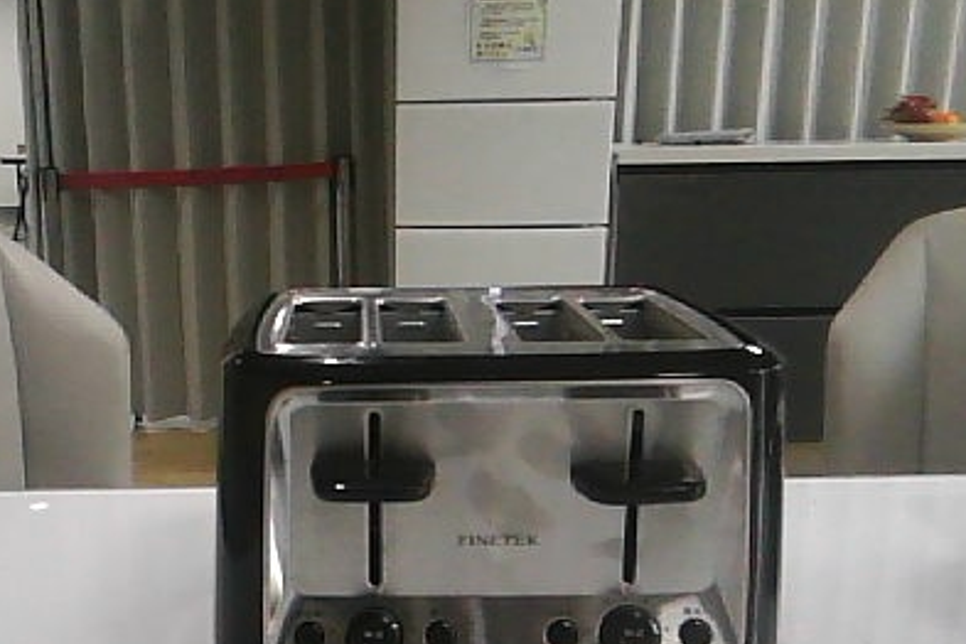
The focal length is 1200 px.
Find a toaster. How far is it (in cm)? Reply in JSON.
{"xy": [517, 487], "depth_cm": 53.7}
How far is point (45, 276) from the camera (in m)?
1.645
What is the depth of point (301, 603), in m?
0.555
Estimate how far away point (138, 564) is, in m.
0.793
